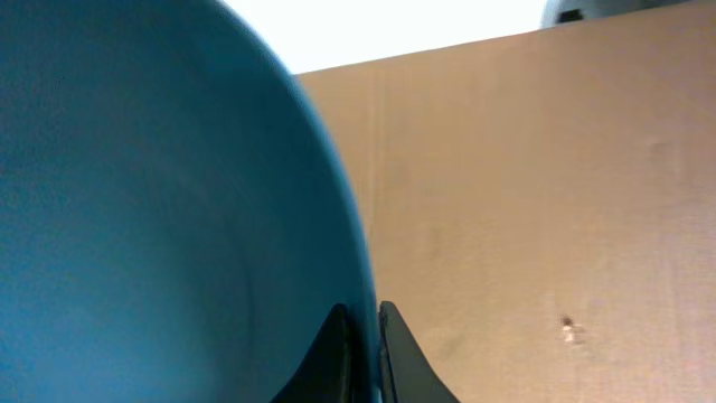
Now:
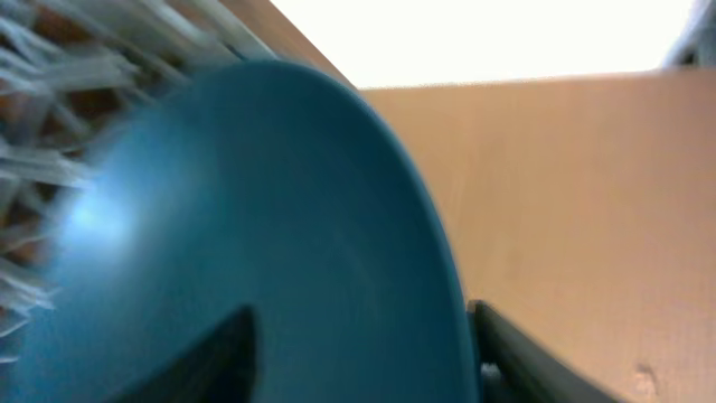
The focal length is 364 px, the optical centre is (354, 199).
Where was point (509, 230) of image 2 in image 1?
[426, 204]
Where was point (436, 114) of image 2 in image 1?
[340, 95]
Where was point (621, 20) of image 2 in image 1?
out of view
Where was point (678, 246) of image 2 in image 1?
[580, 195]
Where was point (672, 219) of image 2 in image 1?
[572, 170]
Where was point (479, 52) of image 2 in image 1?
[368, 22]
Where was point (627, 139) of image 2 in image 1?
[523, 96]
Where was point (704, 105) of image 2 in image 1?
[585, 56]
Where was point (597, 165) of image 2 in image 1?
[500, 126]
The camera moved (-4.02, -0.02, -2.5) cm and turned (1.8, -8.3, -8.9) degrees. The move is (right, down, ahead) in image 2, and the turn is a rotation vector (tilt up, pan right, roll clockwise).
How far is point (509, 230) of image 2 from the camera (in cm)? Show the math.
In image 1: (426, 204)
Lens distortion: small
Without the rotation = (426, 204) rotated by (-1.8, 8.3, 8.9) degrees = (480, 232)
Shift in x = 480 - 509 = -29 px
Pixels from centre = 480 - 354 = 126 px
Depth = (focal length × move right - pixels from centre × move ahead) / shift = (364 × (-4.02) - 126 × (-2.5)) / (-29) = (-1463.28 - (-315)) / (-29) = -1148.28 / (-29) = 39.6 cm
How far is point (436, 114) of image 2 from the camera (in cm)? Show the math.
In image 1: (340, 95)
Lens distortion: small
Without the rotation = (340, 95) rotated by (-1.8, 8.3, 8.9) degrees = (408, 110)
Shift in x = 408 - 436 = -28 px
Pixels from centre = 408 - 354 = 54 px
Depth = (focal length × move right - pixels from centre × move ahead) / shift = (364 × (-4.02) - 54 × (-2.5)) / (-28) = (-1463.28 - (-135)) / (-28) = -1328.28 / (-28) = 47.4 cm
